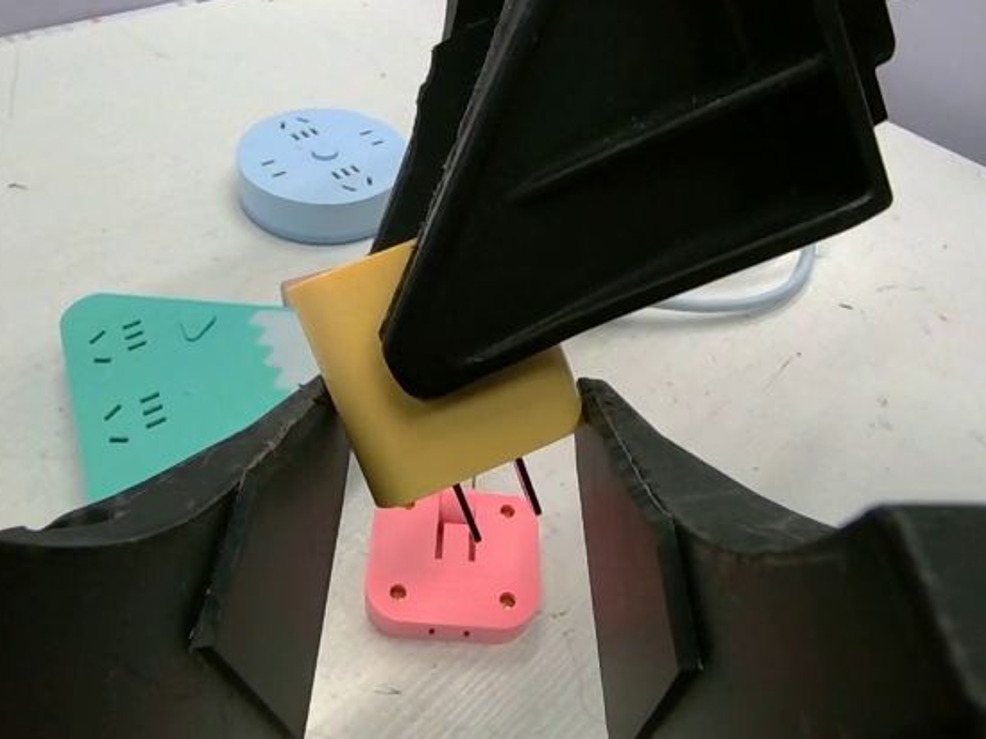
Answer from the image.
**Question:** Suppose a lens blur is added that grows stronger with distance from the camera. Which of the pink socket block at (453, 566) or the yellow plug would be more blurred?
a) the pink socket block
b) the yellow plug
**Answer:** a)

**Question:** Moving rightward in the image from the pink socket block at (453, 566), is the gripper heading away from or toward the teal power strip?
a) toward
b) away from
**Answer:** b)

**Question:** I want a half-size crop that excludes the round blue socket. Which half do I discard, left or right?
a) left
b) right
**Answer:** a)

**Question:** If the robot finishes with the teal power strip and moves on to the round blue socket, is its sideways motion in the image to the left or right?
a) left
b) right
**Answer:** b)

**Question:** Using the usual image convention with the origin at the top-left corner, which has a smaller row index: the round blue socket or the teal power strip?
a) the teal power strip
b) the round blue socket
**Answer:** b)

